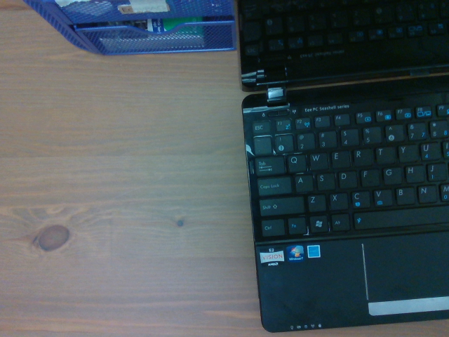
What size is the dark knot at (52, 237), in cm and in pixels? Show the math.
Physical size ≈ 2.6 cm
Endpoints: (38, 241), (69, 233)
Size in pixels = √((69 − 38)² + (241 − 233)²) = 32 px
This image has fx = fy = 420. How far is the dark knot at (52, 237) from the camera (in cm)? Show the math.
Distance from the camera = focal length × physical size ÷ size in pixels = 420 × 2.6 ÷ 32 = 34.1 cm
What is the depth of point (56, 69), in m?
0.371
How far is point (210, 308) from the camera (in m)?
0.349
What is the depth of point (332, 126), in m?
0.313
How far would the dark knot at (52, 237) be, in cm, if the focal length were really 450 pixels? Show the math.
Distance from the camera = focal length × physical size ÷ size in pixels = 450 × 2.6 ÷ 32 = 36.6 cm
